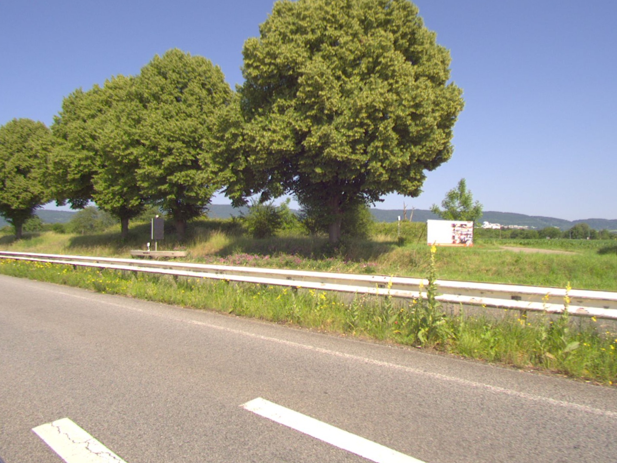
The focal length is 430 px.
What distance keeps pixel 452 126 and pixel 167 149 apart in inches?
770

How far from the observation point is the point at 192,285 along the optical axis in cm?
1084

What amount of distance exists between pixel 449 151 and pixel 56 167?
32111 millimetres

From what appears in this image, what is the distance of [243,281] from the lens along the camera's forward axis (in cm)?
875

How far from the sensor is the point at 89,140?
37.2 m

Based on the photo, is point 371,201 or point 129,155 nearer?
point 371,201

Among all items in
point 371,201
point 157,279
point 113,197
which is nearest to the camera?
point 157,279

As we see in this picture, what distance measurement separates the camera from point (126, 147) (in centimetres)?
3203

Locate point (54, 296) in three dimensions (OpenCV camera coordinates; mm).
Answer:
(-5875, 1471, 9940)

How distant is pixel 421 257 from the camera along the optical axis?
22713 millimetres

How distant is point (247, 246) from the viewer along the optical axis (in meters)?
32.3

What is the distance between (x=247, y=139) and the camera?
83.8 ft

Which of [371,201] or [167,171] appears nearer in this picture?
[371,201]

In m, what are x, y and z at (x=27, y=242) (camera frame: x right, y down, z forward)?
(-39.59, 1.45, 60.28)

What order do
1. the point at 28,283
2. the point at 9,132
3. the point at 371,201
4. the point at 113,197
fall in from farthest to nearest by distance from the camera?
the point at 9,132 → the point at 113,197 → the point at 371,201 → the point at 28,283

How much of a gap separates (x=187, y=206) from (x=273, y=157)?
633 inches

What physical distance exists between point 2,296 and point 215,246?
23.9 meters

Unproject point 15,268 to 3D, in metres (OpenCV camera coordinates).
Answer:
(-10.73, 1.32, 15.67)

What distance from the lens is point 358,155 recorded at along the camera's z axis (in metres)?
19.8

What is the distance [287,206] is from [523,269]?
130 feet

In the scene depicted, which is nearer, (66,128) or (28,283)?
(28,283)

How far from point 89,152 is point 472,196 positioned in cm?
3430

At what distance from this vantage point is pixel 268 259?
2374 cm
